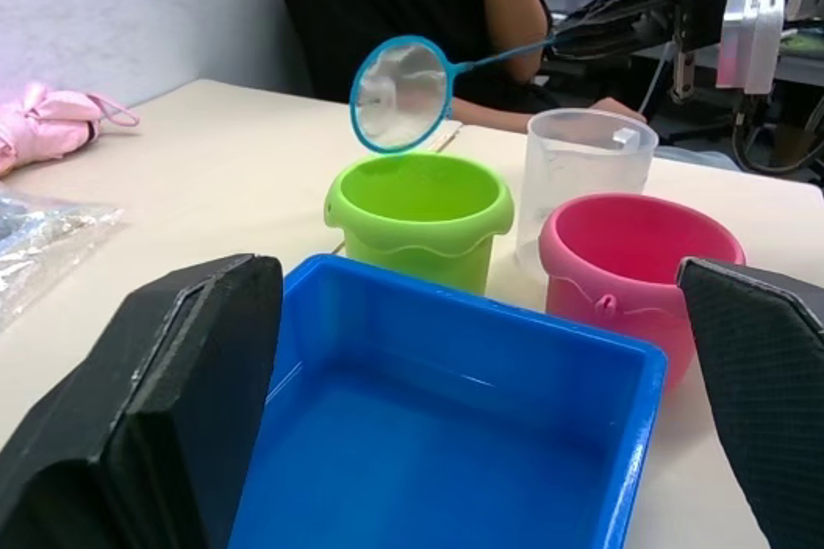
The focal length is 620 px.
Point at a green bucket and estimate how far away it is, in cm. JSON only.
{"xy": [408, 230], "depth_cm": 35.3}
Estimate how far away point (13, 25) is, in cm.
59.3
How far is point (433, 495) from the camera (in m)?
0.300
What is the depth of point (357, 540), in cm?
27.6
